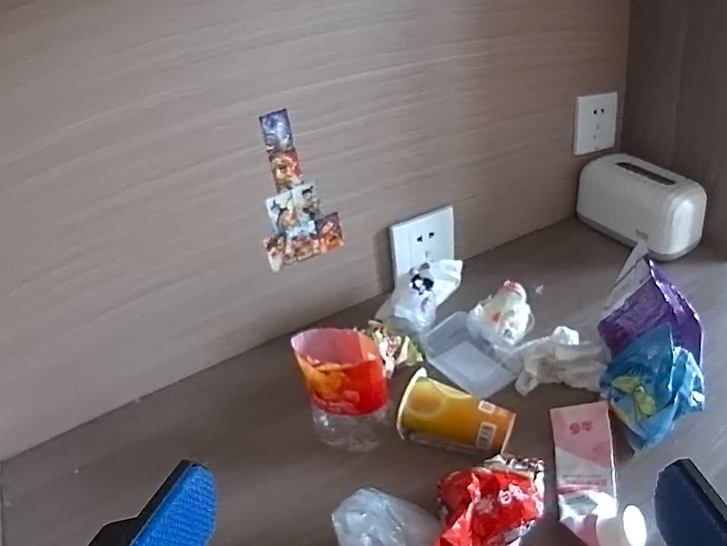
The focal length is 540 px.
With y growing downward, would a filter keeping objects whose y is greater than the y of the red wrapper keep the orange cup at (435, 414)?
no

To put the red wrapper dead centre, is aiming the camera a bit more to the left the correct fix?
no

If the photo is rotated 90 degrees clockwise, which ends up farther right: the red wrapper or the orange cup?
the orange cup

